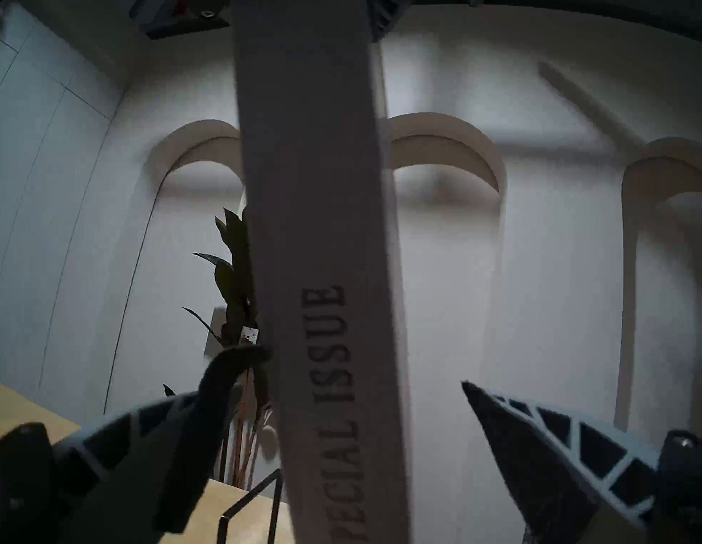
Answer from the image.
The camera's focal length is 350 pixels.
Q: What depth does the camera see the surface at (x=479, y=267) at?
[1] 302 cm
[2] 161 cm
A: [2] 161 cm
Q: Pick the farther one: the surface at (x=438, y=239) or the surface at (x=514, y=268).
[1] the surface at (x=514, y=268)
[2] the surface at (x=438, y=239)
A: [2] the surface at (x=438, y=239)
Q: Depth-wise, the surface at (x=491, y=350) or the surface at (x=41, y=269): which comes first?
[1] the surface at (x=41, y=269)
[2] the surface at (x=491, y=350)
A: [2] the surface at (x=491, y=350)
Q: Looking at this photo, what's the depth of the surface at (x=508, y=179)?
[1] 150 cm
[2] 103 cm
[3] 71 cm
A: [1] 150 cm
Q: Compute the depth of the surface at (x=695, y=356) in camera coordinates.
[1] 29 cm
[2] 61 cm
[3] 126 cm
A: [3] 126 cm
